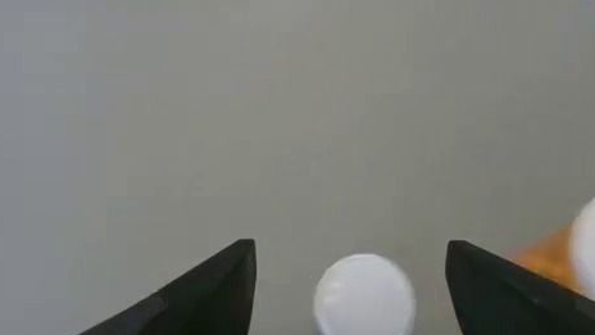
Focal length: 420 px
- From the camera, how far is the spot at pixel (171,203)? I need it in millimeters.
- Roughly 178 mm.
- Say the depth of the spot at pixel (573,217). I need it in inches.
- The camera is 6.7 in from the spot at pixel (573,217).
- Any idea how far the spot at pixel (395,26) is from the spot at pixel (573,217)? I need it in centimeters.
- The distance is about 12.3 cm.
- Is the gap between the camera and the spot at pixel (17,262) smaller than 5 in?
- no
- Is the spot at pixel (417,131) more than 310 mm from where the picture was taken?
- no
